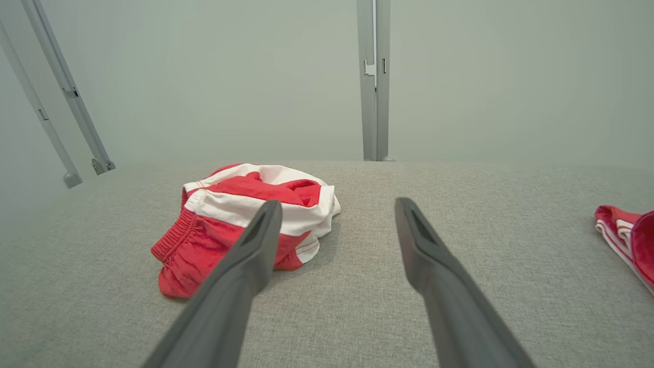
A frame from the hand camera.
How much extra depth does pixel (x=45, y=87) have over pixel (x=525, y=60)? Use inches. Tell me briefly.
Looks like 10.3 inches.

Tell which is farther away: pixel (x=335, y=184) or pixel (x=616, y=356). Answer in a sentence.
Pixel (x=335, y=184) sits farther back.

Check: pixel (x=488, y=284) nearer than 5 inches to camera? (Y/N)
N

Please compute the straight-line distance between pixel (x=45, y=87) and pixel (x=488, y=284). Use inches. Tell me briefly.
Best guess: 50.9 inches.

